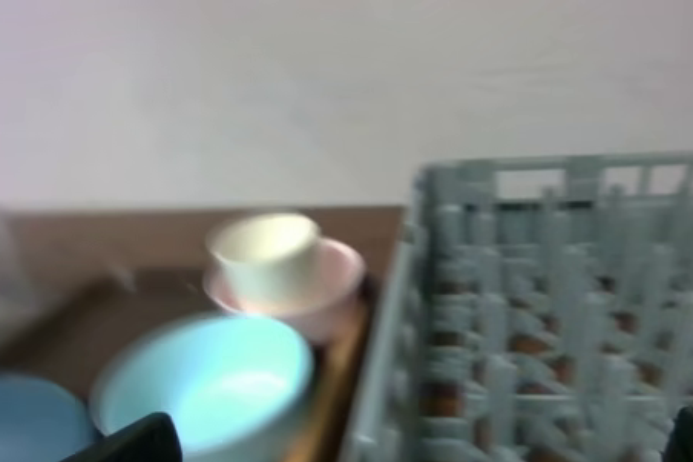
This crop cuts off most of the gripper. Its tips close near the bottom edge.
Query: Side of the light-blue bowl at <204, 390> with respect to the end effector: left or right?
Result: left
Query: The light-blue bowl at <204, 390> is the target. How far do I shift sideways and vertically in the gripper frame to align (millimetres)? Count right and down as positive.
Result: (-145, 144)
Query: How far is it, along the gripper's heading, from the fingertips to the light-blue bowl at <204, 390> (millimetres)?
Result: 204
